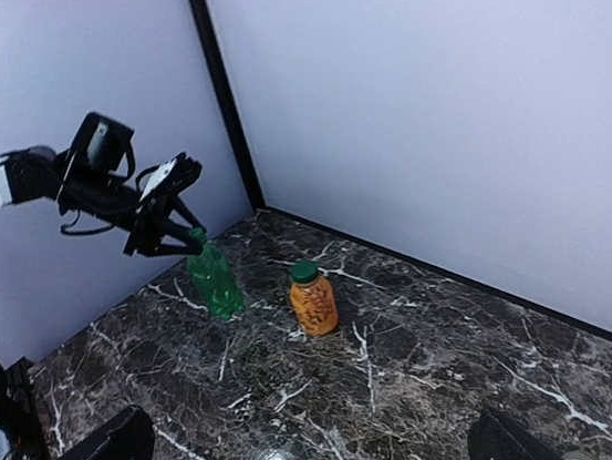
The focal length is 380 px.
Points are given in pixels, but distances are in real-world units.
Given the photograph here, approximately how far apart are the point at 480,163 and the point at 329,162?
321mm

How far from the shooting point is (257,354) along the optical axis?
577 millimetres

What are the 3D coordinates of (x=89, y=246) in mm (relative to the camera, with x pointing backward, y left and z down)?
(-739, 475, 33)

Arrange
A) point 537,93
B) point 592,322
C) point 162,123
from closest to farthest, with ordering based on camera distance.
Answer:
point 537,93 → point 592,322 → point 162,123

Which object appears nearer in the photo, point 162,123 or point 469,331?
point 469,331

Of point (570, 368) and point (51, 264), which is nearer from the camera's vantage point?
point (570, 368)

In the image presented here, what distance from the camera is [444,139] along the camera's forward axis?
53.6cm

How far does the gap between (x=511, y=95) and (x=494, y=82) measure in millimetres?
29

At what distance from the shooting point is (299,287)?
543 millimetres

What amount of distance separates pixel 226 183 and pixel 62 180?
57.1cm

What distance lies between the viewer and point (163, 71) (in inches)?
29.86

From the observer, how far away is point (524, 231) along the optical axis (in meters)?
0.504

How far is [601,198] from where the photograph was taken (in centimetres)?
38.9

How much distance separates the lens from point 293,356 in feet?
1.834

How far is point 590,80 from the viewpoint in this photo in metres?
0.334

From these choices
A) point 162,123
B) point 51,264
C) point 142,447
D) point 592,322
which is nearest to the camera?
point 142,447

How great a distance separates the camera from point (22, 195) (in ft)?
1.236

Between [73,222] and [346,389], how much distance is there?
0.636 m

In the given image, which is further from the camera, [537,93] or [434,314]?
[434,314]

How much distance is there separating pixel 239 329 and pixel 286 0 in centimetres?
59.1

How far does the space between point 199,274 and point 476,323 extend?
1.376ft

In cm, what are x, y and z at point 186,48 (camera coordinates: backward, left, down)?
(-78.0, 27.6, -42.0)

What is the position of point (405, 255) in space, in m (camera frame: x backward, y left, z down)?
(-0.718, -0.193, 0.049)
